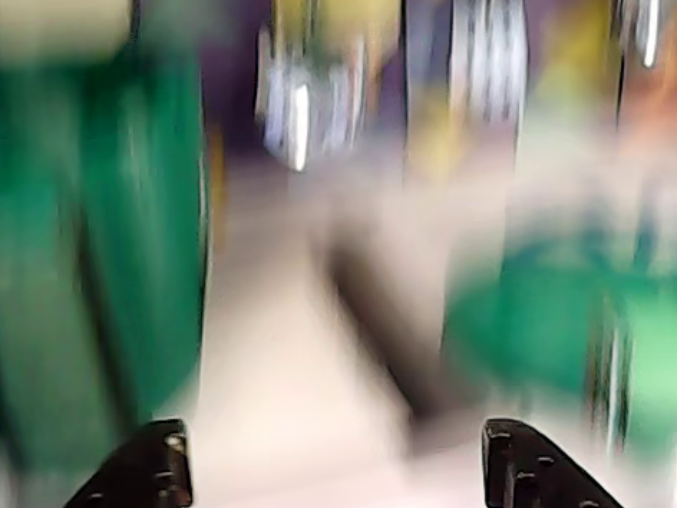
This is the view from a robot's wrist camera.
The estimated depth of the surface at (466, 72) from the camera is 44.9 cm.
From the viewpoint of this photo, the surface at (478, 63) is 44.8 cm away.
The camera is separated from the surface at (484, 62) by 44.8 cm.
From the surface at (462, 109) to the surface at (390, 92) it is 4.0 cm.
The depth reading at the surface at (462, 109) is 45.7 cm.
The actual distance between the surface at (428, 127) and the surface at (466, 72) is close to 3.2 cm.
